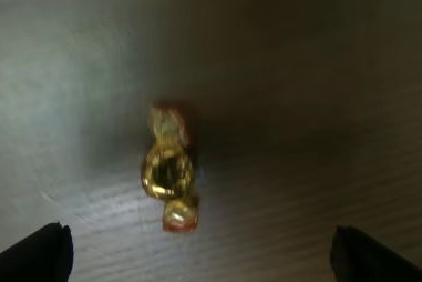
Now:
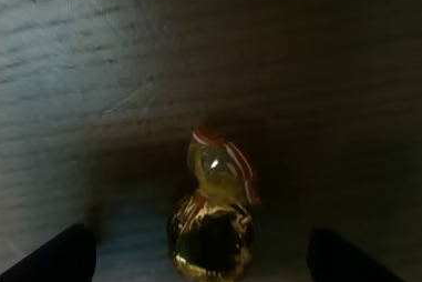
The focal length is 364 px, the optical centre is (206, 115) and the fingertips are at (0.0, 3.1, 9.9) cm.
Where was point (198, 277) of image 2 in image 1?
[161, 198]
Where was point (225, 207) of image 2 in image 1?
[172, 150]
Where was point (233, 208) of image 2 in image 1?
[177, 150]
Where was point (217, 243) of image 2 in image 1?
[169, 172]
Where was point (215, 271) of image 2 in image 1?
[169, 190]
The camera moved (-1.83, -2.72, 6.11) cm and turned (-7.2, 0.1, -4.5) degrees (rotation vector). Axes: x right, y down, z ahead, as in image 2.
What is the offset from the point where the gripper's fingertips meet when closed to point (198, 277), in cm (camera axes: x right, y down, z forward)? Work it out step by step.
In image 1: (161, 198)
Lens distortion: small
Corrected for the turn = (161, 198) rotated by (7.2, -0.1, 4.5) degrees = (157, 147)
Shift in y = 147 − 277 = -130 px
Pixels from centre = 147 − 115 = 32 px
Depth = (focal length × move down − pixels from centre × move ahead) / shift = (364 × (-2.72) − 32 × 6.11) / (-130) = (-990.08 − 195.52) / (-130) = -1185.6 / (-130) = 9.1 cm
Right of the camera = (x − centre x) × depth / focal length = (198 − 206) × 9.1 / 364 = -0.2 cm
Down from the camera = (y − centre y) × depth / focal length = (277 − 115) × 9.1 / 364 = 4.0 cm
Offset = (right, down, depth) − fingertips = (-0.2, 4.0, 9.1) − (0.0, 3.1, 9.9) = (-0.2, 0.9, -0.8) cm
Between the fingers? yes
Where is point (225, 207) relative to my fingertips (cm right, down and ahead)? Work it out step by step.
In image 1: (172, 150)
Lens distortion: small
Corrected for the turn = (172, 150) rotated by (7.2, -0.1, 4.5) degrees = (171, 101)
Shift in y = 101 − 207 = -106 px
Pixels from centre = 101 − 115 = -14 px
Depth = (focal length × move down − pixels from centre × move ahead) / shift = (364 × (-2.72) − (-14) × 6.11) / (-106) = (-990.08 − (-85.54)) / (-106) = -904.54 / (-106) = 8.5 cm
Right of the camera = (x − centre x) × depth / focal length = (225 − 206) × 8.5 / 364 = 0.4 cm
Down from the camera = (y − centre y) × depth / focal length = (207 − 115) × 8.5 / 364 = 2.1 cm
Offset = (right, down, depth) − fingertips = (0.4, 2.1, 8.5) − (0.0, 3.1, 9.9) = (0.4, -1.0, -1.4) cm
Between the fingers? maybe
